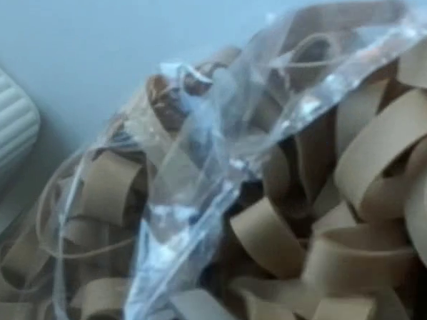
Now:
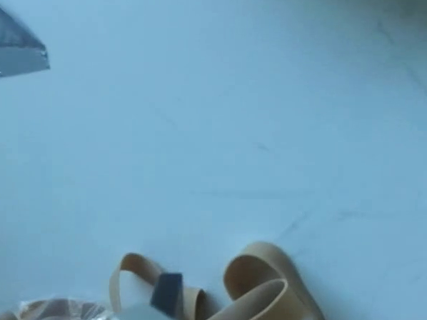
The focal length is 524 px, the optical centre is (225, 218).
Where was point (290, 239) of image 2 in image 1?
out of view
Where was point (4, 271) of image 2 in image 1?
[198, 13]
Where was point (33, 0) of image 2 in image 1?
out of view
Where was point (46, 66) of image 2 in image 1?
out of view
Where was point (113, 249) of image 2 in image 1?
out of view
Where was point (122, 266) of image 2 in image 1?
out of view
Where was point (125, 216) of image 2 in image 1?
out of view
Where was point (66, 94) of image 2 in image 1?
out of view
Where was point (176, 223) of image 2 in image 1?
out of view
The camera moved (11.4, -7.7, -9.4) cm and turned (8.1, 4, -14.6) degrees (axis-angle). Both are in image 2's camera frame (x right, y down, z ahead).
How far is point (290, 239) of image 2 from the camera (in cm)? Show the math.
Same point in image 1: out of view, so can't triangulate
Depth by eye ≈ 20.4 cm
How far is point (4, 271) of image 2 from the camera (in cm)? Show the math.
Same point in image 1: (198, 13)
Lens distortion: small
Corrected for the turn = (198, 13) rotated by (-8.1, -4, 14.6) degrees = (205, 89)
Disparity in x = 205 - 4 = 201 px
Pixels from centre = 205 - 225 = -20 px
Depth = (focal length * move right - pixels from centre * move ahead) / disparity = (524 * 11.4 - (-20) * (-9.4)) / 201 = (5973.6 - 188) / 201 = 5785.6 / 201 = 28.8 cm
